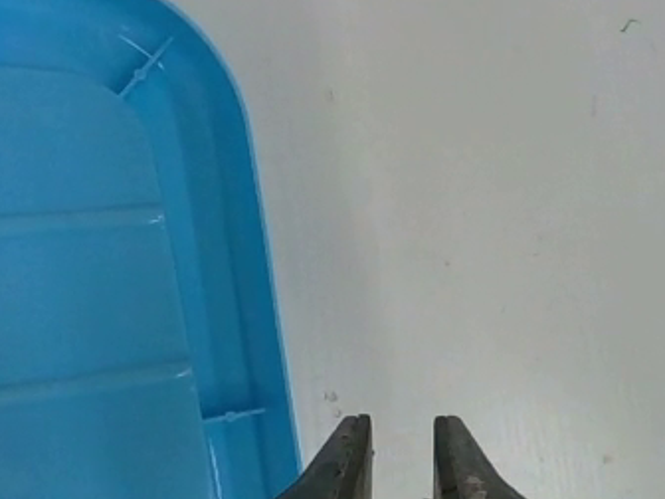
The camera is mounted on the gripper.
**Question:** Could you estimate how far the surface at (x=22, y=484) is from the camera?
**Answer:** Estimated at 191 mm.

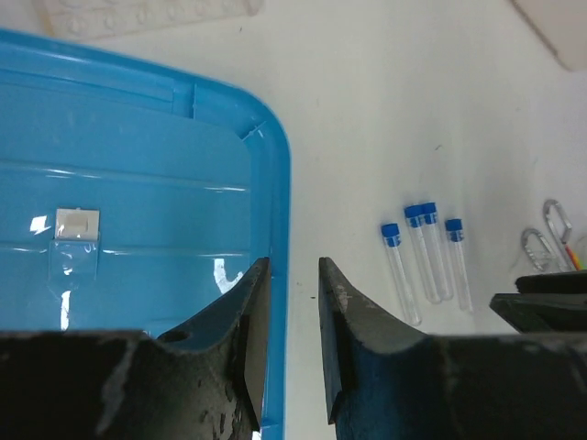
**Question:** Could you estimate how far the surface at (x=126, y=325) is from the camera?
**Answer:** Estimated at 196 mm.

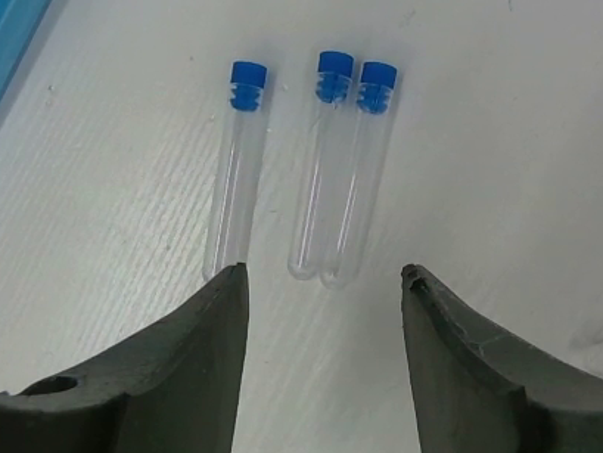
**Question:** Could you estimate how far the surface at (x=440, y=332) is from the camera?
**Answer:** Estimated at 100 mm.

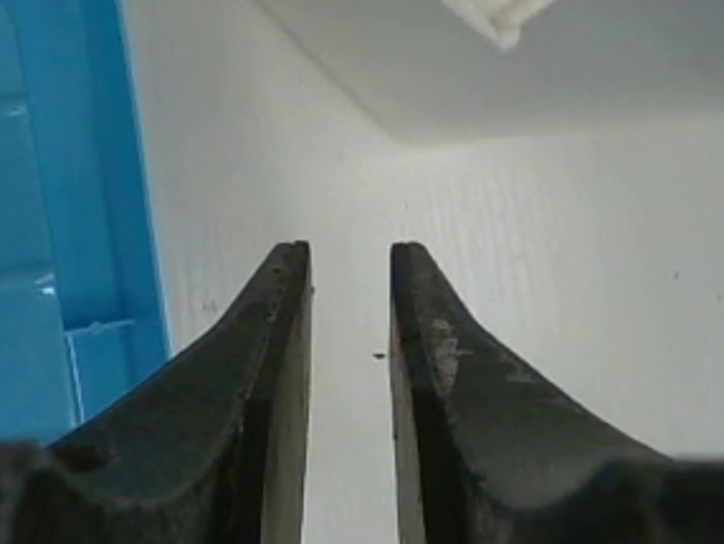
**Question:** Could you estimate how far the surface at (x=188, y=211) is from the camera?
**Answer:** Estimated at 264 mm.

